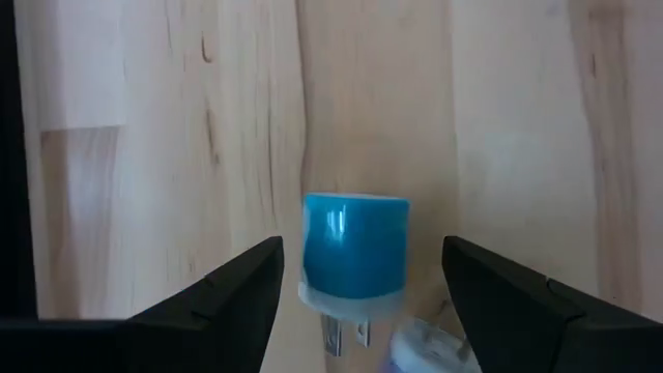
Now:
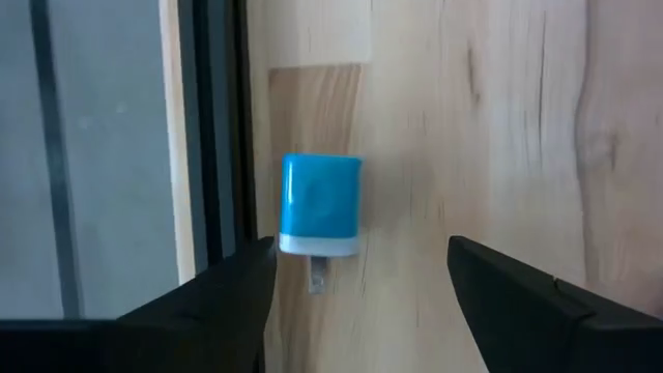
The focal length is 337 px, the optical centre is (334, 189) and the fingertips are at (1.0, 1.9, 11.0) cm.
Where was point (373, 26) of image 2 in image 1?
[127, 91]
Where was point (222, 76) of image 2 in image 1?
out of view
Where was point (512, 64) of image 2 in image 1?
[244, 124]
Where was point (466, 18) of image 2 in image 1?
[203, 81]
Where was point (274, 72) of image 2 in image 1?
[45, 133]
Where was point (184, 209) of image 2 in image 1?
out of view
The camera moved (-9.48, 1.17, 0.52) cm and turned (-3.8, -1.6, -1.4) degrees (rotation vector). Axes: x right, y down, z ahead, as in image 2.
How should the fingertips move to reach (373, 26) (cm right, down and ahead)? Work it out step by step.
Same point in image 1: (127, 91)
Lens distortion: small
Corrected for the turn = (127, 91) rotated by (3.8, 1.6, 1.4) degrees = (138, 63)
Disparity in x = 138 - 373 = -235 px
Pixels from centre = 138 - 334 = -196 px
Depth = (focal length × move right - pixels from centre × move ahead) / disparity = (337 × (-9.48) - (-196) × 0.52) / (-235) = (-3194.76 - (-101.92)) / (-235) = -3092.84 / (-235) = 13.2 cm
Right of the camera = (x - centre x) × depth / focal length = (373 - 334) × 13.2 / 337 = 1.5 cm
Down from the camera = (y - centre y) × depth / focal length = (26 - 189) × 13.2 / 337 = -6.4 cm
Offset = (right, down, depth) - fingertips = (1.5, -6.4, 13.2) - (1.0, 1.9, 11.0) = (0.5, -8.3, 2.2) cm
Would closing now pinch that exact spot? no
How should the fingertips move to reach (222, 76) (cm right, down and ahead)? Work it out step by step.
Same point in image 1: out of view, so can't triangulate
Depth by eye ≈ 12.8 cm
Right of the camera = (x - centre x) × depth / focal length = (222 - 334) × 12.8 / 337 = -4.3 cm
Down from the camera = (y - centre y) × depth / focal length = (76 - 189) × 12.8 / 337 = -4.3 cm
Offset = (right, down, depth) - fingertips = (-4.3, -4.3, 12.8) - (1.0, 1.9, 11.0) = (-5.3, -6.2, 1.8) cm
Would closing now pinch that exact spot? no
